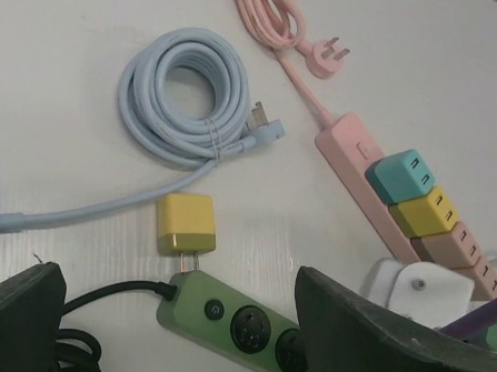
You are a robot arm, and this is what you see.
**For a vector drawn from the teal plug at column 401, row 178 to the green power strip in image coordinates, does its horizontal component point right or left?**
left

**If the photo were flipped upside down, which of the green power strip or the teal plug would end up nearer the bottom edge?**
the teal plug

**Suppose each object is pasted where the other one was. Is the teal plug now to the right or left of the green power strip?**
left

